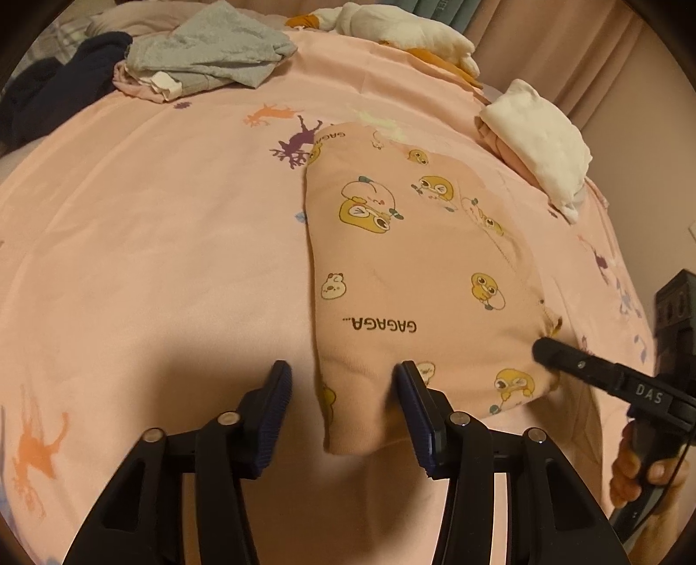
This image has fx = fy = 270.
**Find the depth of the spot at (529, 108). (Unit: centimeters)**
Its depth is about 36.8 centimeters.

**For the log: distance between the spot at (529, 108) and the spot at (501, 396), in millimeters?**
roughly 564 millimeters

